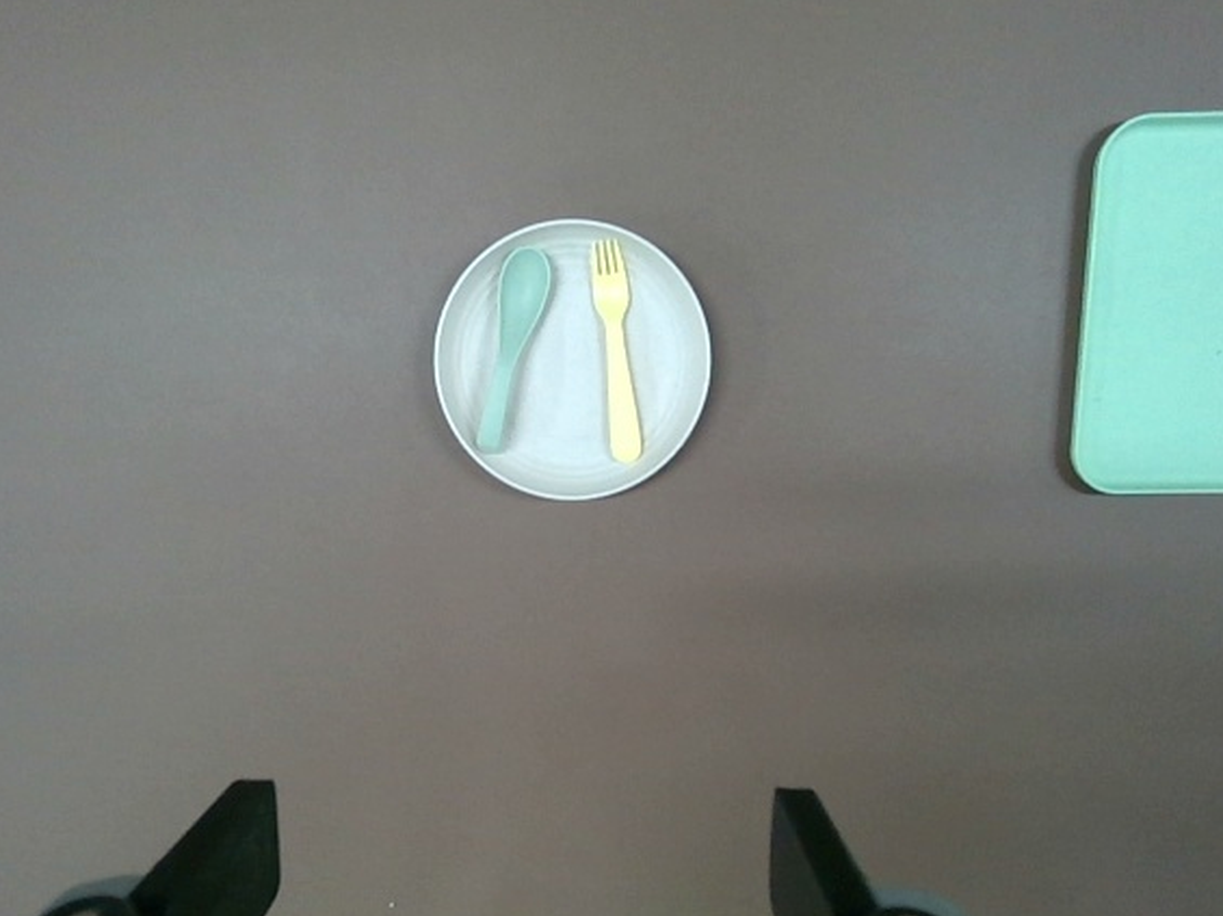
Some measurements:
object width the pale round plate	0.202 metres
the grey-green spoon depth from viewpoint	0.612 metres
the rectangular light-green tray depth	0.595 metres
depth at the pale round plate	0.628 metres
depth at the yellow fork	0.613 metres
